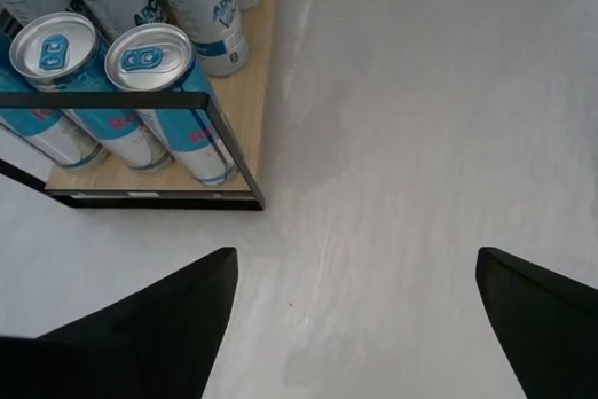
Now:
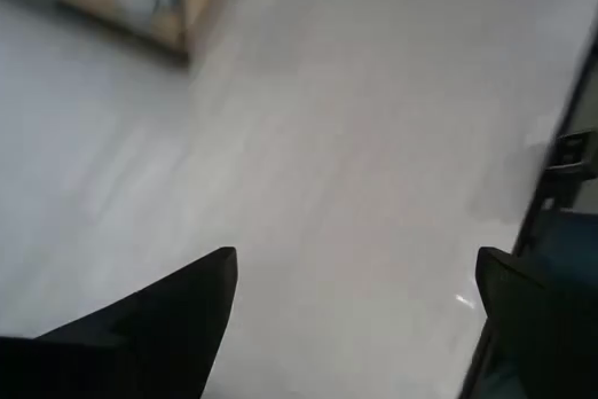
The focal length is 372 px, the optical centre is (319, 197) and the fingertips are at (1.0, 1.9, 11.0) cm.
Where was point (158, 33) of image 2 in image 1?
[235, 189]
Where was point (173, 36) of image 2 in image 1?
[246, 186]
